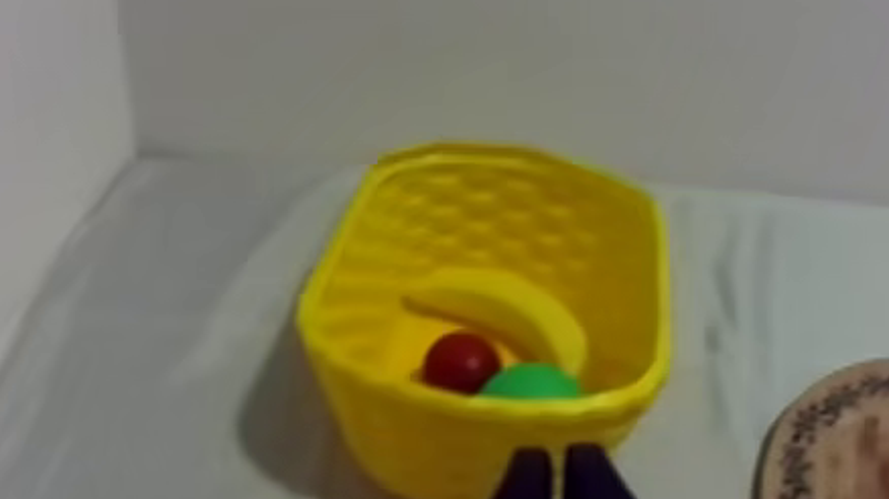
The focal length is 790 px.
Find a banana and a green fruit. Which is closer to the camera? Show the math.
Banana: at (486, 297), depth ≈ 54.8 cm
Green fruit: at (522, 374), depth ≈ 44.2 cm
Depths: 44.2 < 54.8
Answer: green fruit
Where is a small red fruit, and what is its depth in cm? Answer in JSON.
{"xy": [461, 364], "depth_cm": 47.9}
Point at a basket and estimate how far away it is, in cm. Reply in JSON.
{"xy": [500, 207], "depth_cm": 55.6}
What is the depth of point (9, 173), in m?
0.485
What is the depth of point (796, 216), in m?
0.726
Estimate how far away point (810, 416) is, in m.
0.513
